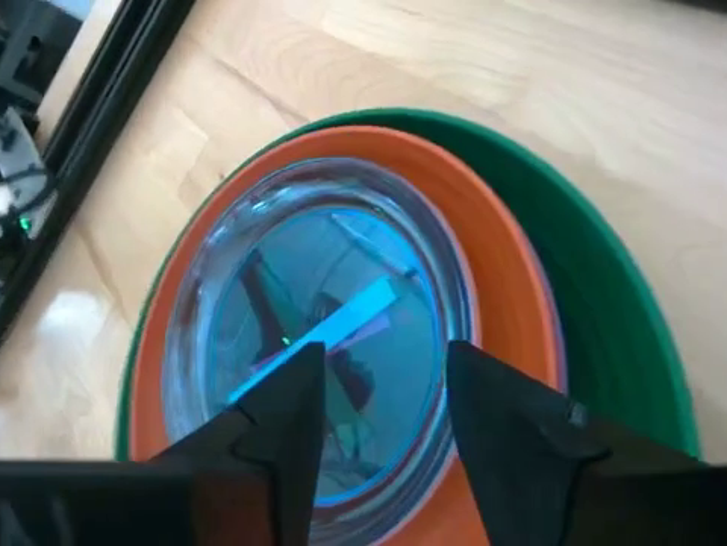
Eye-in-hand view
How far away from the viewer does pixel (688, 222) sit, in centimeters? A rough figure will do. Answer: ~17 cm.
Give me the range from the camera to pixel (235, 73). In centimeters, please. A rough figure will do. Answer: ~33 cm.
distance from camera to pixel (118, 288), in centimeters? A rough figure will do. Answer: ~35 cm.
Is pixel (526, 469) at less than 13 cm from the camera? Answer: Yes.
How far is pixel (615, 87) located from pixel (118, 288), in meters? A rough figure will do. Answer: ~0.33 m.
